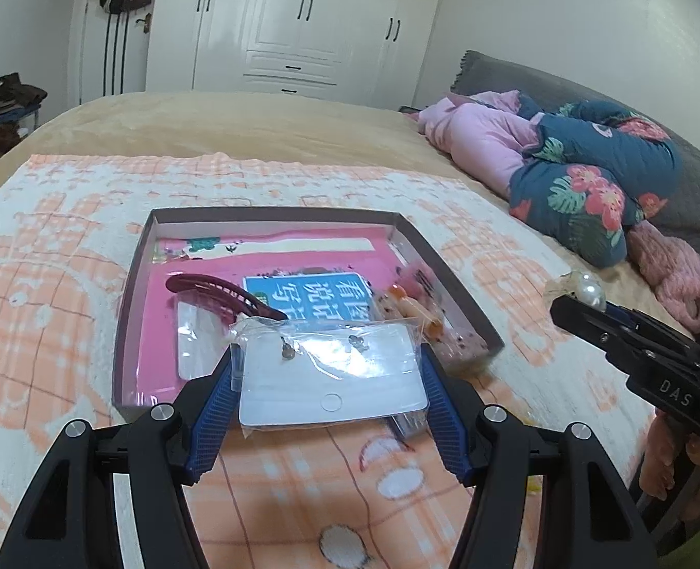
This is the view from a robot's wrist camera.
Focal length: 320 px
**Question:** camera to the blue card at (312, 298) distance pls
Answer in cm. Number only.
**Answer:** 29.5

**Question:** Could you estimate how far the white earring card at (333, 375) is from the camera in cm? Number only.
**Answer:** 10.1

**Question:** Is the dark red hair clip at (220, 293) more distant from the camera than 50 centimetres? True or false?
**Answer:** False.

**Question:** From where the camera stands, is the brown tray at (132, 300) or the point at (399, 278) closer?
**Answer:** brown tray at (132, 300)

